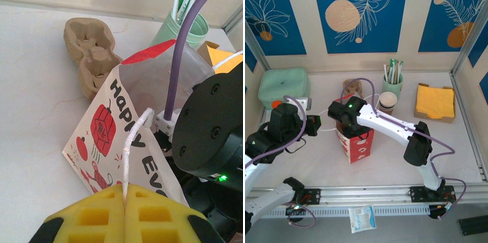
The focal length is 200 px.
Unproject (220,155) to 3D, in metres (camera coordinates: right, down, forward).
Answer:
(0.043, 0.015, 0.085)

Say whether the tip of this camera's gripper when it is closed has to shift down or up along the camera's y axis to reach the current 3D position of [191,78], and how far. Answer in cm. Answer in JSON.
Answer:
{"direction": "up", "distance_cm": 8.5}

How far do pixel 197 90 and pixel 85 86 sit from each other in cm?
30.1

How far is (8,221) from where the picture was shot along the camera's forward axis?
318 mm

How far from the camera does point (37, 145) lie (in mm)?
383

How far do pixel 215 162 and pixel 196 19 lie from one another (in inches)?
20.52

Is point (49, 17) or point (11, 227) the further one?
point (49, 17)

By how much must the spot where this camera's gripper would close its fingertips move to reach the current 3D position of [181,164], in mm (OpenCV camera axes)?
(33, -10, 22)

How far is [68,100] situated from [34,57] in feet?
0.44

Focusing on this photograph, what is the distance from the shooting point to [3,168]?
347mm

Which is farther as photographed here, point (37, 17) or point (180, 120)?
point (37, 17)

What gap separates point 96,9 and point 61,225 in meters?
0.69

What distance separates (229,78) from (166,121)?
105 millimetres

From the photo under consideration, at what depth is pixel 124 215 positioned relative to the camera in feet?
0.21

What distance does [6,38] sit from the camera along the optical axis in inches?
18.23

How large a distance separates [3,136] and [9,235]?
0.554 feet

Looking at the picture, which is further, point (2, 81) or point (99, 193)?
point (2, 81)

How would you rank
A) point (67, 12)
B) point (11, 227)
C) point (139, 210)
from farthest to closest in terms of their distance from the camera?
point (67, 12) > point (11, 227) > point (139, 210)

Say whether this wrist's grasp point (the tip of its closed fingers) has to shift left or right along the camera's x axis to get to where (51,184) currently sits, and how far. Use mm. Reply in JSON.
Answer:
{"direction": "left", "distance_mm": 130}

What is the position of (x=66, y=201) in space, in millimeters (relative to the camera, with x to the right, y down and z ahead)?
(-99, 144, 358)

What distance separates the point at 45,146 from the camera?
0.39m

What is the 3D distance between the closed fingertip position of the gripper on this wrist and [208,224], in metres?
0.04

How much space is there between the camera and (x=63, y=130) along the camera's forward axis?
16.23 inches

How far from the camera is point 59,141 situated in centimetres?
40.1

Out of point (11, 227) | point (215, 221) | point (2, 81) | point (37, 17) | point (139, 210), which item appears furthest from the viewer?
point (37, 17)

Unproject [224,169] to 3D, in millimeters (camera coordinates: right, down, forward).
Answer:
(46, 21, 87)

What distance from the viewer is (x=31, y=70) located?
44.9cm
